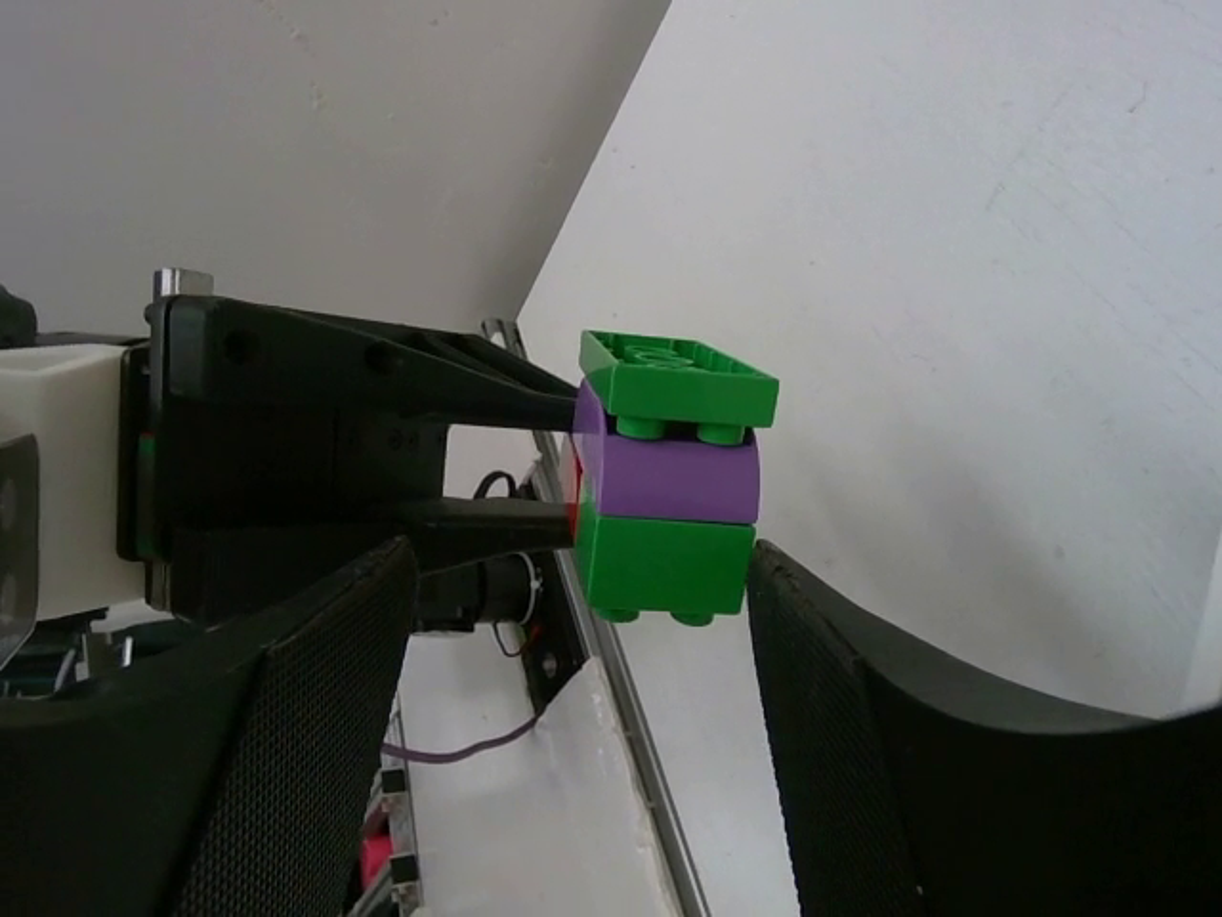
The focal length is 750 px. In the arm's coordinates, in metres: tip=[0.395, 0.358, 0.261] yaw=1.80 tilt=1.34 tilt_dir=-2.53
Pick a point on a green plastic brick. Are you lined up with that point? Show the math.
Green plastic brick: pixel (652, 381)
Where the gripper would land, going straight down: (595, 554)
Offset right in the image ≈ 0.025 m
Offset up in the image ≈ 0.028 m
Image right, in the arm's axes = (cos(yaw), sin(yaw)) = (cos(1.80), sin(1.80)) = (-0.227, 0.974)
Image up, in the arm's axes = (-sin(yaw), cos(yaw)) = (-0.974, -0.227)
Move = offset right * image right + offset up * image up = 0.025 * (-0.227, 0.974) + 0.028 * (-0.974, -0.227) = (-0.033, 0.018) m
Goal = tip + move = (0.395, 0.358) + (-0.033, 0.018) = (0.362, 0.376) m
Length of the move = sqrt((-0.033)^2 + 0.018^2) = 0.038 m
Lined up (within 0.02 m)? 0.038 >= 0.02, so no
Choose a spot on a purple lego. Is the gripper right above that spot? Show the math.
Purple lego: pixel (646, 478)
Where the gripper would land, going straight down: (595, 554)
Offset right in the image ≈ 0.016 m
Offset up in the image ≈ 0.013 m
Image right, in the arm's axes = (cos(yaw), sin(yaw)) = (cos(1.80), sin(1.80)) = (-0.227, 0.974)
Image up, in the arm's axes = (-sin(yaw), cos(yaw)) = (-0.974, -0.227)
Move = offset right * image right + offset up * image up = 0.016 * (-0.227, 0.974) + 0.013 * (-0.974, -0.227) = (-0.016, 0.013) m
Goal = tip + move = (0.395, 0.358) + (-0.016, 0.013) = (0.379, 0.371) m
Length of the move = sqrt((-0.016)^2 + 0.013^2) = 0.021 m
Lined up (within 0.02 m)? 0.021 >= 0.02, so no
